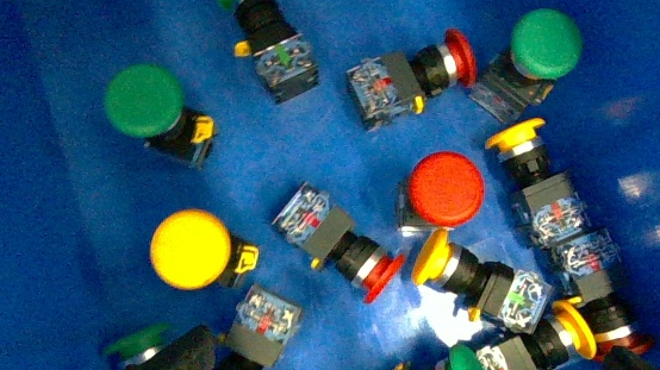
| the yellow cap at pixel (187, 250) measured width (cm) | 4.0 |
| the red cap at pixel (449, 188) - width (cm) | 3.9 |
| the red cap at pixel (449, 188) depth value (cm) | 23.7 |
